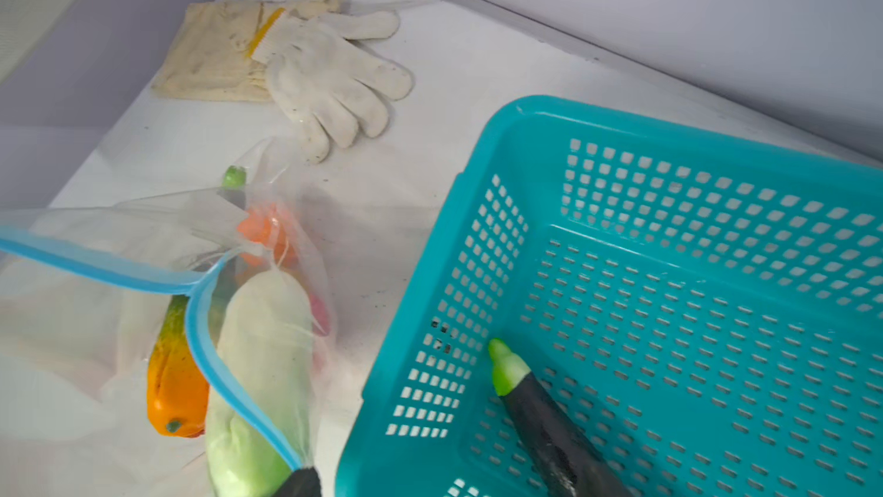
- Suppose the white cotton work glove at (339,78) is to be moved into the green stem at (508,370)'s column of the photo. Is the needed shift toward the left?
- No
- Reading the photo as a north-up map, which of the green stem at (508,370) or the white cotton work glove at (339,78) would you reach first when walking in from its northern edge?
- The white cotton work glove
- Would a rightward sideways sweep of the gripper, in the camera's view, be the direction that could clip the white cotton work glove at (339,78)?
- No
